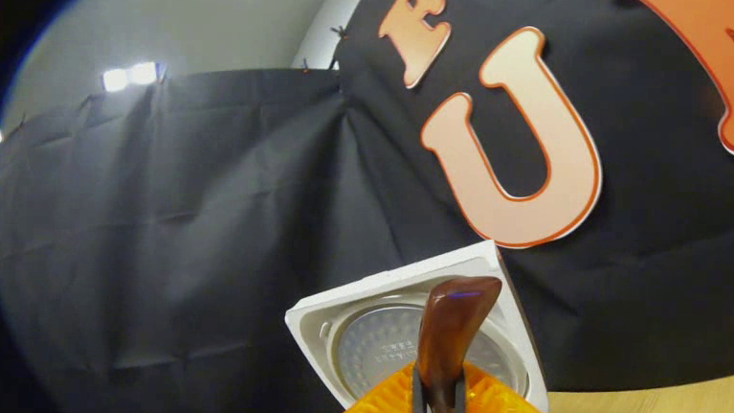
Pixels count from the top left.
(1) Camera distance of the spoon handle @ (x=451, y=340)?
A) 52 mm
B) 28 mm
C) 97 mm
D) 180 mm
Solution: C) 97 mm
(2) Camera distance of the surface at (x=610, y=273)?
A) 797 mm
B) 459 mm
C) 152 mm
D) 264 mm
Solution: D) 264 mm
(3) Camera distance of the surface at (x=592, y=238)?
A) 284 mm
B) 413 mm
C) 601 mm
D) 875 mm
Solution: A) 284 mm
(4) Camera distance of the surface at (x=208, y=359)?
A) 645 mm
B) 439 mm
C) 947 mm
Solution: A) 645 mm
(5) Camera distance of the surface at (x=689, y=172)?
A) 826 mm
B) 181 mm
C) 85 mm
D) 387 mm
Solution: B) 181 mm
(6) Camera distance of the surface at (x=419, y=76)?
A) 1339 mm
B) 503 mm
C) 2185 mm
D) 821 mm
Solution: B) 503 mm
